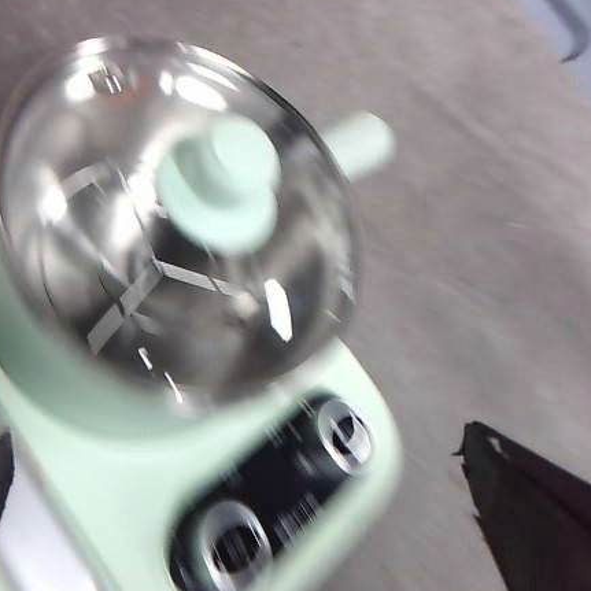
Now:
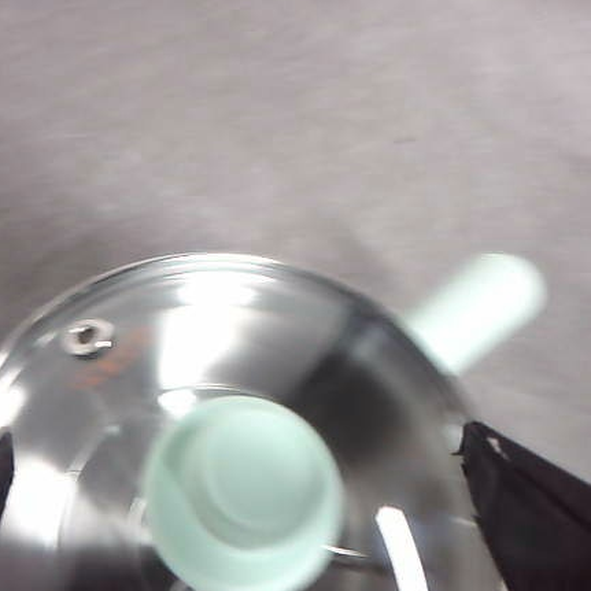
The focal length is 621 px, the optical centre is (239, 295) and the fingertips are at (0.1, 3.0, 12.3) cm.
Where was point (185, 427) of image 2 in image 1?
[186, 139]
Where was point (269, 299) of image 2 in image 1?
[230, 96]
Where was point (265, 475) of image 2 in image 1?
[249, 159]
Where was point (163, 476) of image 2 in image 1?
[169, 164]
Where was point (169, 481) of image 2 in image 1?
[174, 168]
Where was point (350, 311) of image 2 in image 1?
[283, 119]
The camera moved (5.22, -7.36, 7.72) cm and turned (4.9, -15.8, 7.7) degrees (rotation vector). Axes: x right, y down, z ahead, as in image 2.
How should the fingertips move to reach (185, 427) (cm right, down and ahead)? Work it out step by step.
In image 1: (186, 139)
Lens distortion: small
With the camera's turn undone = (186, 139) rotated by (-4.9, 15.8, -7.7) degrees = (341, 190)
Parallax in y = 190 - 427 = -237 px
Pixels from centre = 190 - 295 = -105 px
Depth = (focal length * move down - pixels from centre * move ahead) / parallax = (621 * (-7.36) - (-105) * 7.72) / (-237) = (-4570.56 - (-810.6)) / (-237) = -3759.96 / (-237) = 15.9 cm
Right of the camera = (x - centre x) * depth / focal length = (185 - 239) * 15.9 / 621 = -1.4 cm
Down from the camera = (y - centre y) * depth / focal length = (427 - 295) * 15.9 / 621 = 3.4 cm
From the fingertips = (right, down, depth) - fingertips = (-1.4, 3.4, 15.9) - (0.1, 3.0, 12.3) = (-1.5, 0.4, 3.6) cm
Would closing now pinch that exact spot? no
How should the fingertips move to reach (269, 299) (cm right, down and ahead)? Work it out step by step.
In image 1: (230, 96)
Lens distortion: small
With the camera's turn undone = (230, 96) rotated by (-4.9, 15.8, -7.7) degrees = (379, 140)
Parallax in y = 140 - 299 = -159 px
Pixels from centre = 140 - 295 = -155 px
Depth = (focal length * move down - pixels from centre * move ahead) / parallax = (621 * (-7.36) - (-155) * 7.72) / (-159) = (-4570.56 - (-1196.6)) / (-159) = -3373.96 / (-159) = 21.2 cm
Right of the camera = (x - centre x) * depth / focal length = (269 - 239) * 21.2 / 621 = 1.0 cm
Down from the camera = (y - centre y) * depth / focal length = (299 - 295) * 21.2 / 621 = 0.1 cm
From the fingertips = (right, down, depth) - fingertips = (1.0, 0.1, 21.2) - (0.1, 3.0, 12.3) = (0.9, -2.9, 8.9) cm
Would closing now pinch that exact spot? no
